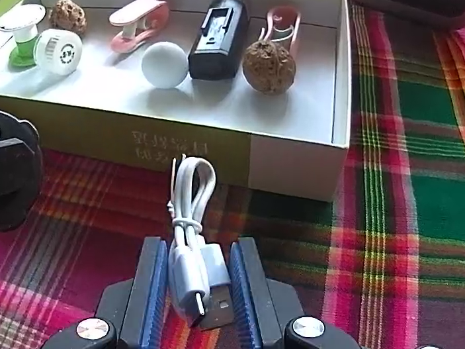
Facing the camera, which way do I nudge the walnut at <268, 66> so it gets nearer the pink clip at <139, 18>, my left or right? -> right
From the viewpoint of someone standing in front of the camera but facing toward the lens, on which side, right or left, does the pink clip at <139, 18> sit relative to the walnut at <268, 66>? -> right
